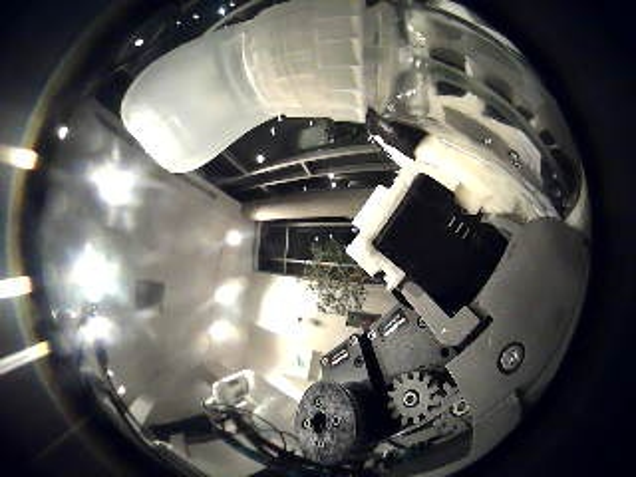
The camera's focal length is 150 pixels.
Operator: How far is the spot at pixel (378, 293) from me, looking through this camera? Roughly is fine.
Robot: 2.6 meters
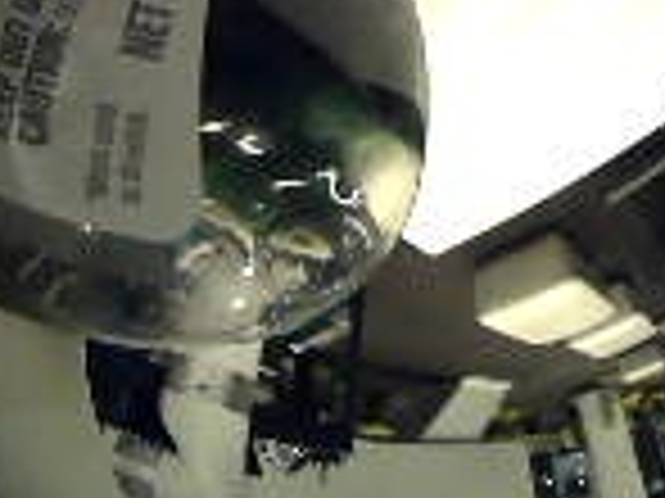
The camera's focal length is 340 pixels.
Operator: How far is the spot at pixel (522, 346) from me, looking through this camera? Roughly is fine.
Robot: 2.6 meters
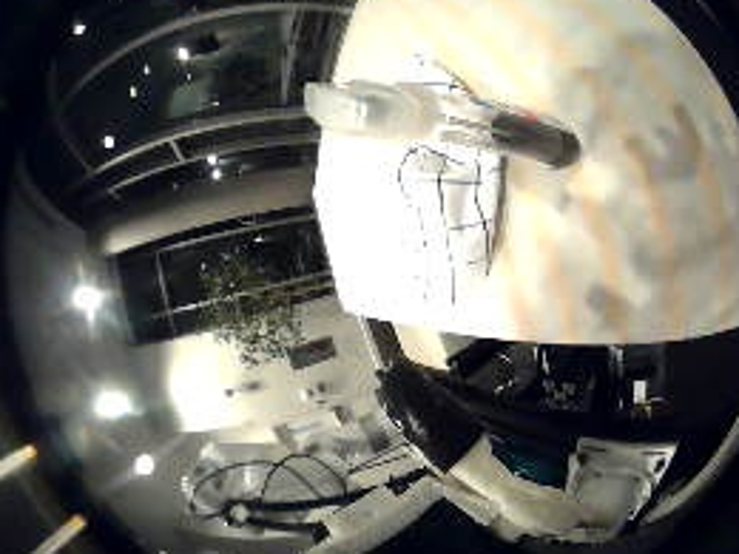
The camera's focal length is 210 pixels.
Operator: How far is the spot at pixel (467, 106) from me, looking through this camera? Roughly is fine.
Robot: 0.1 meters
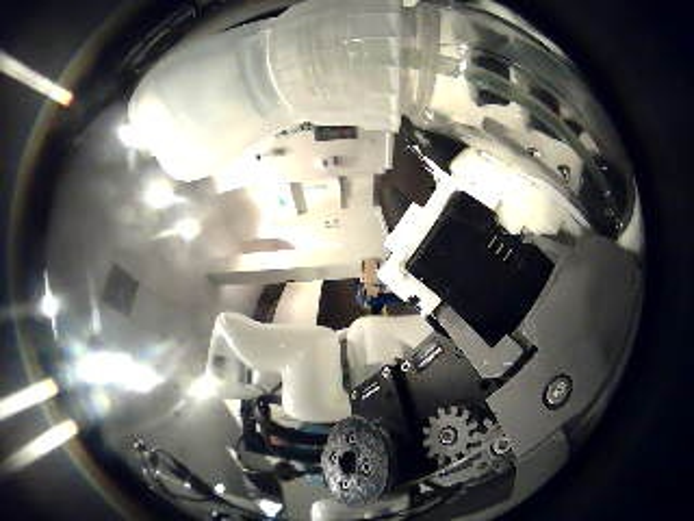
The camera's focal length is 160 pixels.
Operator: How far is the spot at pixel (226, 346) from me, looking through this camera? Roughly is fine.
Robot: 0.2 meters
